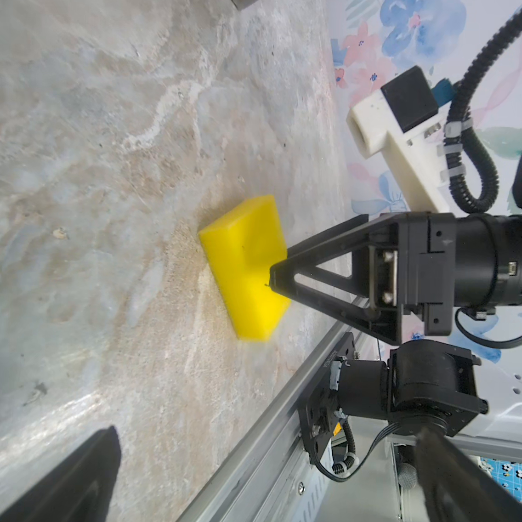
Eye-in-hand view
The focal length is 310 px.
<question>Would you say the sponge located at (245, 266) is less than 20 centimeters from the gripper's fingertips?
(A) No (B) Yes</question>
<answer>B</answer>
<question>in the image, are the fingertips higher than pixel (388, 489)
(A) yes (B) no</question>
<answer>A</answer>
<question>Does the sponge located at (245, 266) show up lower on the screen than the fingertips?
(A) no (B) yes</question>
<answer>A</answer>
